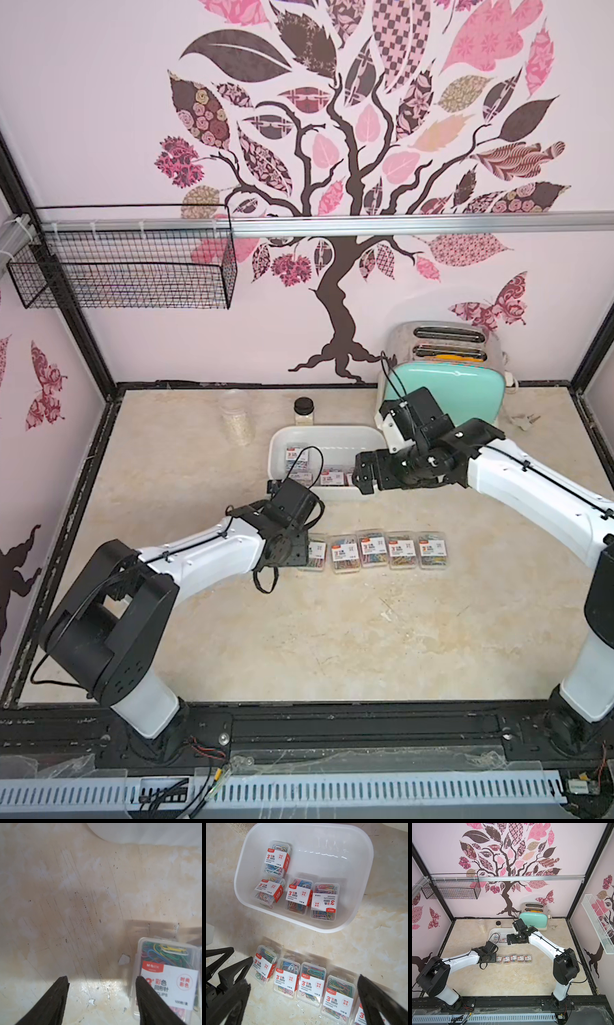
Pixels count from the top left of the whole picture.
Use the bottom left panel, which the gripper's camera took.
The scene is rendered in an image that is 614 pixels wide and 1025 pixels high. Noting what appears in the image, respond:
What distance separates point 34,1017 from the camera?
0.062m

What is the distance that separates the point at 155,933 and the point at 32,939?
0.129 m

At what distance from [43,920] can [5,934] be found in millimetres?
42

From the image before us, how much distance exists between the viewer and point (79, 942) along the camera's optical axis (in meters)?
0.118

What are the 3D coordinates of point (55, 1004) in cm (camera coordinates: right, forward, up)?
(-3.3, 8.4, -5.5)

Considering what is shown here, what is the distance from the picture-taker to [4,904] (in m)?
0.113

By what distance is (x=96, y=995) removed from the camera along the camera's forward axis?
0.123m

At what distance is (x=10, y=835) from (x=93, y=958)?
14.4cm

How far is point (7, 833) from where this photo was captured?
10.9 cm

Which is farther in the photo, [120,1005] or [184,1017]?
[120,1005]

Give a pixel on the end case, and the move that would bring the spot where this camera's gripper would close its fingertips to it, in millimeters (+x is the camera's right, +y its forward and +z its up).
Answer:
(165, 976), offset (56, 1, 6)

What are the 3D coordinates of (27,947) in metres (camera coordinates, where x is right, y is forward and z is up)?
(-0.077, 0.117, -0.023)

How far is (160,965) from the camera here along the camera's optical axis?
97 millimetres

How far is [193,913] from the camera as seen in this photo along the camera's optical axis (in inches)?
4.74

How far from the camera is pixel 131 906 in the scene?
11.8 centimetres

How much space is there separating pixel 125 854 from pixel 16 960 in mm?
153
